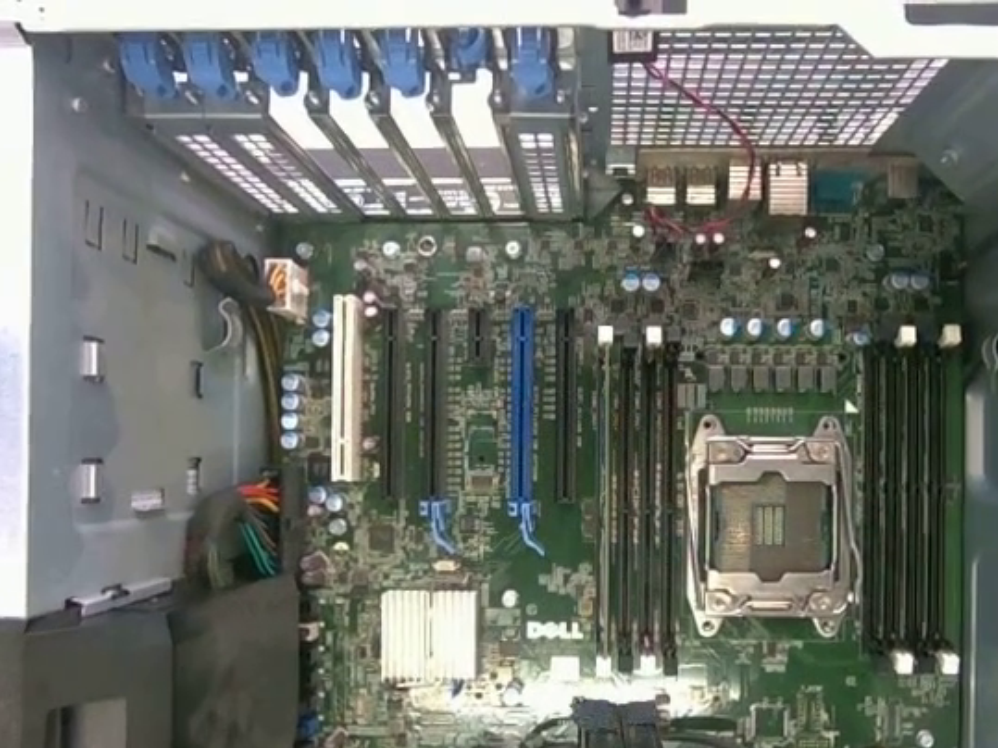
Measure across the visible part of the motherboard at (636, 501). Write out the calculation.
Physical size ≈ 30.5 cm
Edge pixels: (308, 501), (960, 501)
Size in the image = 960 − 308 = 652 px
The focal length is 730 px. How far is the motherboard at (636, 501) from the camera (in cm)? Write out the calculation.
Depth = focal length × physical size / size in the image = 730 × 30.5 / 652 = 34.1 cm
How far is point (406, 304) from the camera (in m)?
0.35
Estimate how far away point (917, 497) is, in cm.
33.9
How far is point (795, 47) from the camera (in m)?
0.23
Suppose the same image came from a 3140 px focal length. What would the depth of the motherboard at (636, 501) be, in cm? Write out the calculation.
Depth = focal length × physical size / size in the image = 3140 × 30.5 / 652 = 146.9 cm
